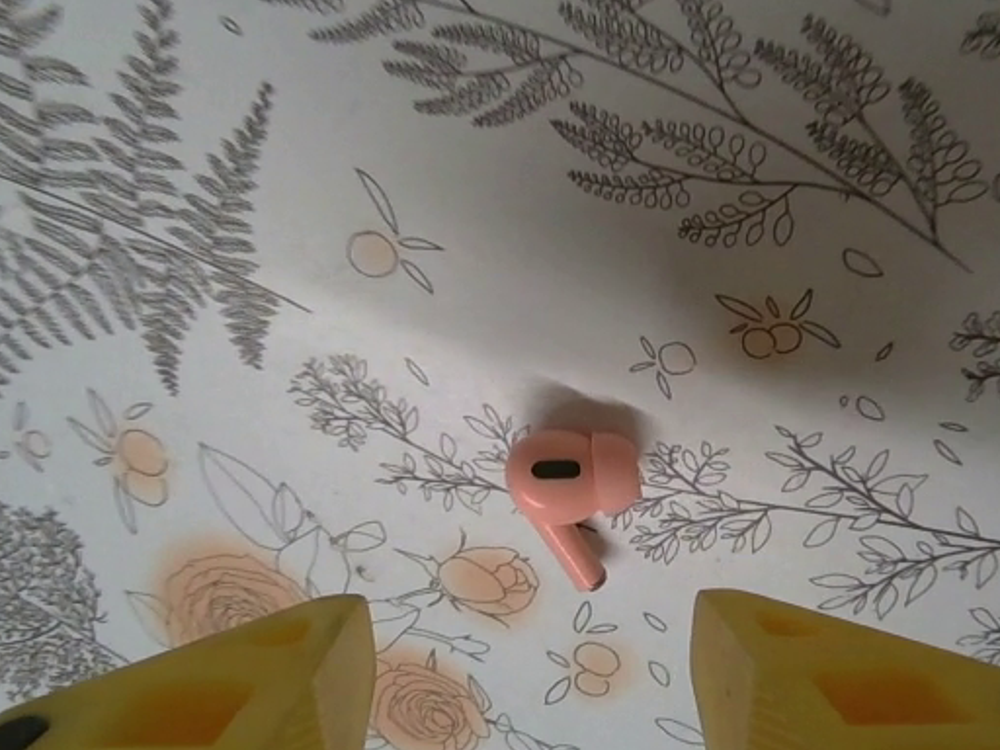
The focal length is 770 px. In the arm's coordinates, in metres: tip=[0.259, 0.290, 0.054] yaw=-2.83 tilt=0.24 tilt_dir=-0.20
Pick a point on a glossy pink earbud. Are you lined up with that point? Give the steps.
Glossy pink earbud: at (567, 477)
Where the gripper would land: (570, 496)
Offset right in the image ≈ -0.001 m
Offset up in the image ≈ 0.003 m
Image right, in the arm's axes = (cos(yaw), sin(yaw)) = (cos(-2.83), sin(-2.83)) = (-0.952, -0.307)
Image up, in the arm's axes = (-sin(yaw), cos(yaw)) = (0.307, -0.952)
Move = offset right × image right + offset up × image up = -0.001 × (-0.952, -0.307) + 0.003 × (0.307, -0.952) = (0.002, -0.003) m
Goal = tip + move = (0.259, 0.290) + (0.002, -0.003) = (0.261, 0.287) m
Distance to move = √(0.002² + (-0.003)²) = 0.004 m
Lined up (within 0.02 m)? 0.004 < 0.02, so yes
